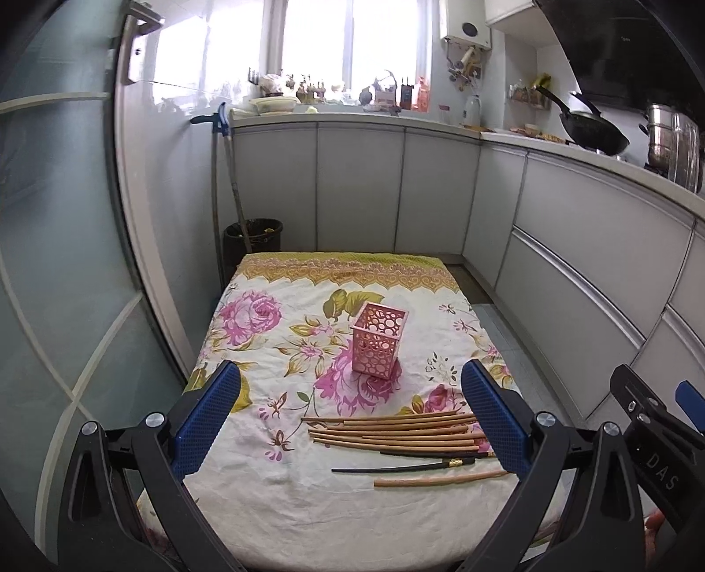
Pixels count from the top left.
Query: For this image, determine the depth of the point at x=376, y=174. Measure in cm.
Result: 120.3 cm.
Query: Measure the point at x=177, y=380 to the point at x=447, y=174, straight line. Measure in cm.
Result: 137.3 cm.
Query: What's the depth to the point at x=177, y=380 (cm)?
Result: 52.3 cm.
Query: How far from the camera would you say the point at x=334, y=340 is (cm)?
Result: 52.2 cm.
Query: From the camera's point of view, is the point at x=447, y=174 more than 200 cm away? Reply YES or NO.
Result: NO.
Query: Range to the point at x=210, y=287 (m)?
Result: 0.957 m.
